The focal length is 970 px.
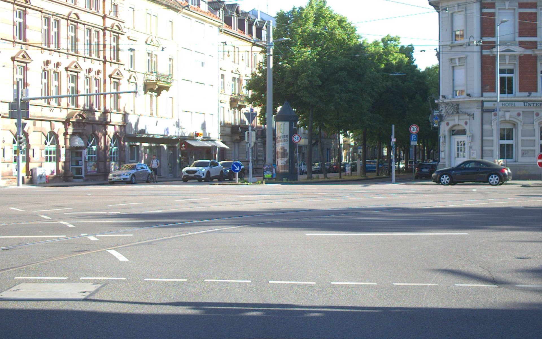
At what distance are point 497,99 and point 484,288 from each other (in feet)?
158

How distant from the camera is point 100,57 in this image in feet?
235

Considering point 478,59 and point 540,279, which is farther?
point 478,59

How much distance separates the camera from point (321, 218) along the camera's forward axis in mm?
20623

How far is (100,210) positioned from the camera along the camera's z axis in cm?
2357

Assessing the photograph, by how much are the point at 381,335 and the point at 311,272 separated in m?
3.92

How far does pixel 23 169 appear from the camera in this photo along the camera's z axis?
61.3 metres

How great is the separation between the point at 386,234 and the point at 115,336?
33.0ft

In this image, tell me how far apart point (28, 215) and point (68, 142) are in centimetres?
4571

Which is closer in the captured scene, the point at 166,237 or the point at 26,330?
the point at 26,330

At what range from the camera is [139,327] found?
8163 millimetres

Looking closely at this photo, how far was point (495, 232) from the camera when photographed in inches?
697

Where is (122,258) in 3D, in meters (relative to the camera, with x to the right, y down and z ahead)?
(-1.99, 1.24, 13.07)

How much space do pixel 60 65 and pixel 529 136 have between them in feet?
103

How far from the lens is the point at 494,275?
39.1 feet

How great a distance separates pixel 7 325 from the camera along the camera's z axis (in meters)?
7.96

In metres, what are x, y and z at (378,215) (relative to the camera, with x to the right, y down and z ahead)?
(2.46, 1.11, 21.75)

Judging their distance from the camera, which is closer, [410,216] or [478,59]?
[410,216]

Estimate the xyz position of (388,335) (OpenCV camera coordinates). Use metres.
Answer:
(0.99, 1.39, 8.00)

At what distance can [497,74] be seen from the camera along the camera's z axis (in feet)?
189

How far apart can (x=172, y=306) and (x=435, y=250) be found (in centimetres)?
647

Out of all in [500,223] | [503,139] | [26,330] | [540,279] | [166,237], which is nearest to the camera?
[26,330]

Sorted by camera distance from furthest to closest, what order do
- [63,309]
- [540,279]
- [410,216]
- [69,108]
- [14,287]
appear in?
[69,108] > [410,216] > [540,279] > [14,287] > [63,309]
